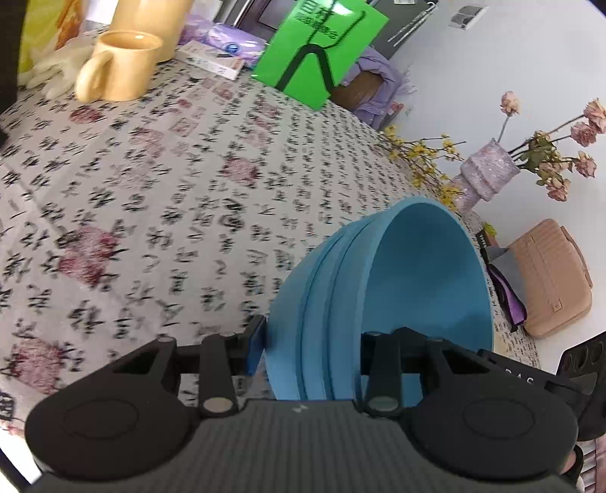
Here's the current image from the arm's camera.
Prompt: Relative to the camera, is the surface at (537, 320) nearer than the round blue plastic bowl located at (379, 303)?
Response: no

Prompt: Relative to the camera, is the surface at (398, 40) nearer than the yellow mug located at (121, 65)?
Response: no

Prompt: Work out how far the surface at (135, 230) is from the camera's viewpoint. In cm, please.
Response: 20.2 centimeters

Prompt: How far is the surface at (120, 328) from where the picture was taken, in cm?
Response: 15.8 centimeters

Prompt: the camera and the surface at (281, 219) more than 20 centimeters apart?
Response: yes

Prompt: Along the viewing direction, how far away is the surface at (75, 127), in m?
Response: 0.211 meters

